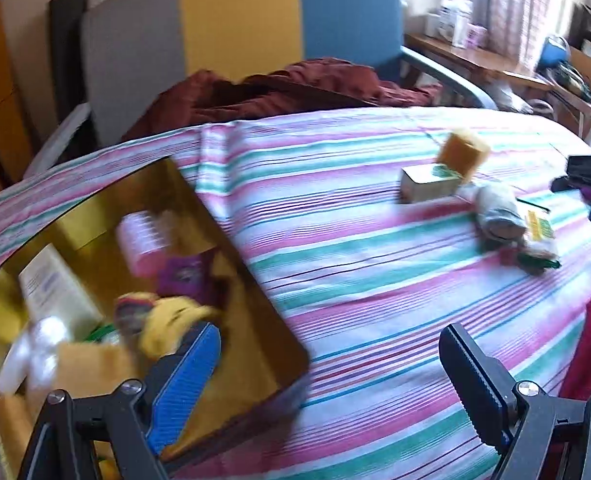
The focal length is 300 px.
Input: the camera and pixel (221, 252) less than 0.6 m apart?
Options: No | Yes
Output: Yes
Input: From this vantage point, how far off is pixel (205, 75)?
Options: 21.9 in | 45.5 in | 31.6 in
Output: 21.9 in
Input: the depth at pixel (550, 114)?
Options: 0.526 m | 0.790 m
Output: 0.790 m
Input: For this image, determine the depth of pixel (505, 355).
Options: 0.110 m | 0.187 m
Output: 0.187 m
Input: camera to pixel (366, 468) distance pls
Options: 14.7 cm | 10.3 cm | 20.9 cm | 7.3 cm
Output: 14.7 cm
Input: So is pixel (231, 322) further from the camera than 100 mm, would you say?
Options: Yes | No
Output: Yes
